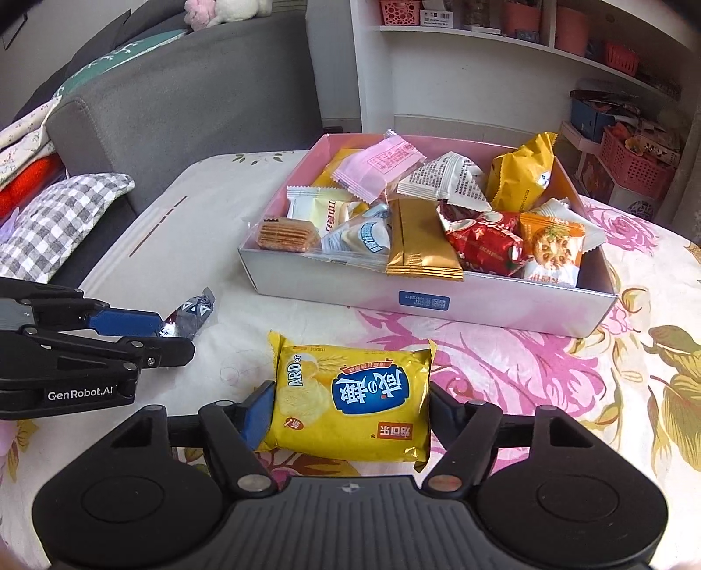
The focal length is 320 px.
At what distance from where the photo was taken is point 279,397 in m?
0.13

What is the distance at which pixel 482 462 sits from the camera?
6.3 centimetres

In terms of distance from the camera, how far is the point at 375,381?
12.4 cm

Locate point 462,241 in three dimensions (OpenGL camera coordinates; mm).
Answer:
(65, 40, -181)

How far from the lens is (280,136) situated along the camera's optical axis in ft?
2.61

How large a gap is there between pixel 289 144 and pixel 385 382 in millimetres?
920

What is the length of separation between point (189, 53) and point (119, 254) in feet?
1.38

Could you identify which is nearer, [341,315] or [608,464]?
[608,464]

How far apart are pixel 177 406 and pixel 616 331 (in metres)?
0.32

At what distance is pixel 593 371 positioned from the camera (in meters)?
0.17

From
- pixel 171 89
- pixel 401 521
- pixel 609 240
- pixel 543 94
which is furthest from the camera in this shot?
pixel 543 94

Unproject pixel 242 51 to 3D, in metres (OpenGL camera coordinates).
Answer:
(-0.246, 0.578, -0.527)

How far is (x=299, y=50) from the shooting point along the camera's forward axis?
0.74m

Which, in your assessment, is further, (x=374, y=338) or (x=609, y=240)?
(x=609, y=240)

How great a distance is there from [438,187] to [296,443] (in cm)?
21.4

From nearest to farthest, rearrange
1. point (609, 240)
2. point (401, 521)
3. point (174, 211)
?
point (401, 521) < point (609, 240) < point (174, 211)

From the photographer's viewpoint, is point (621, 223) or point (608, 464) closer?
point (608, 464)

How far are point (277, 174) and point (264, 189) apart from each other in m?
0.03

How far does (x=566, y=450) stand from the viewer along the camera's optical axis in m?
0.06

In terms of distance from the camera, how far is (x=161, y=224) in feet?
1.07

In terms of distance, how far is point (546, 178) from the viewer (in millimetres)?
222

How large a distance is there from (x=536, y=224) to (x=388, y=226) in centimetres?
10.1

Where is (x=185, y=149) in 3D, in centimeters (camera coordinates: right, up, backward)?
(-31.0, 29.9, -49.6)
